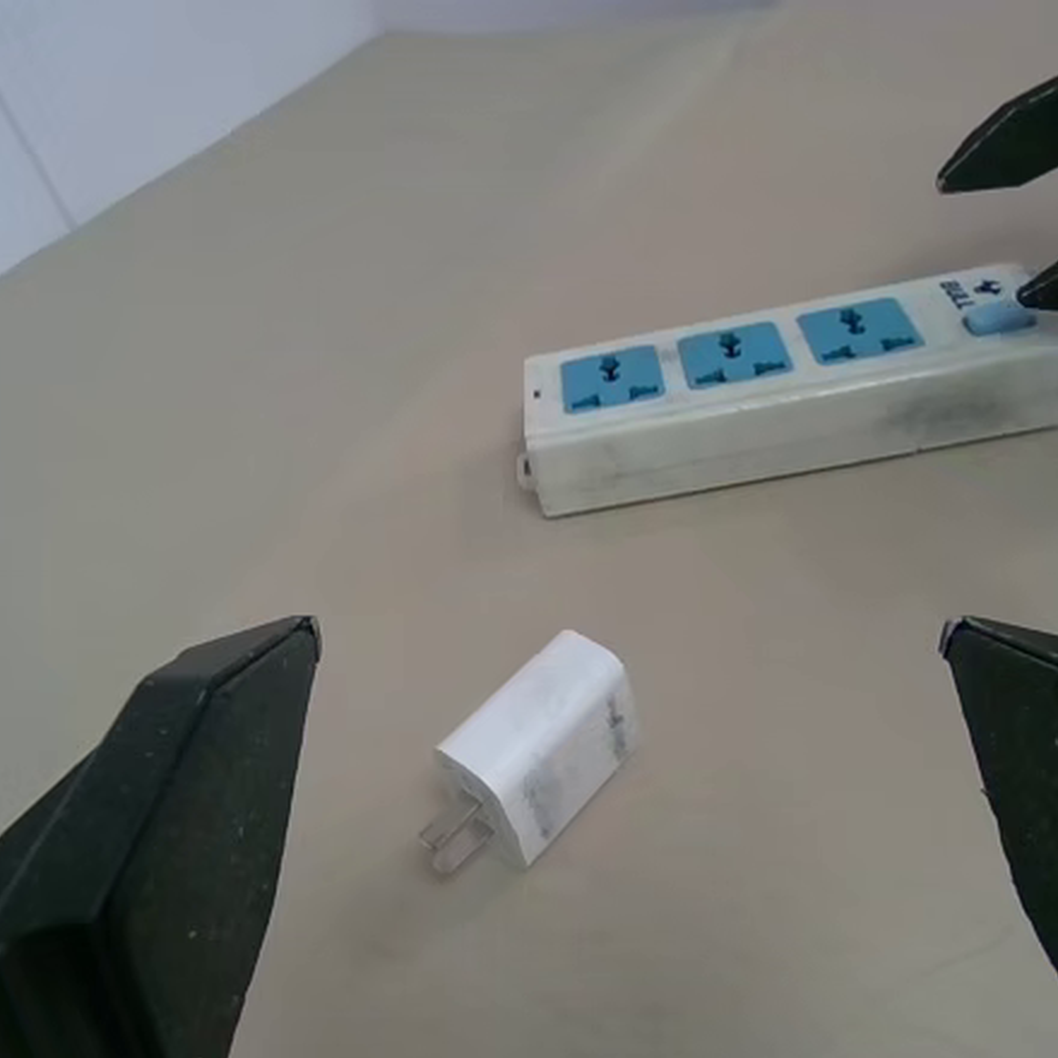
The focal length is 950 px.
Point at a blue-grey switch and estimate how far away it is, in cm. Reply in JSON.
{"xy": [996, 318], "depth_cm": 29.6}
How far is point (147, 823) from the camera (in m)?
0.063
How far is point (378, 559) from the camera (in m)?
0.322
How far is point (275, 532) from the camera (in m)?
0.347
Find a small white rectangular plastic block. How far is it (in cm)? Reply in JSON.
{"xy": [914, 366], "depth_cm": 29.1}
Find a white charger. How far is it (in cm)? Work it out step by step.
Location: (556, 732)
Edges: (433, 856), (622, 667)
Apparent span = √((622 − 433)² + (856 − 667)²) = 267 px
True span ≈ 6.5 cm
Distance = focal length × true span / apparent span = 950 × 6.5 / 267 = 23.1 cm
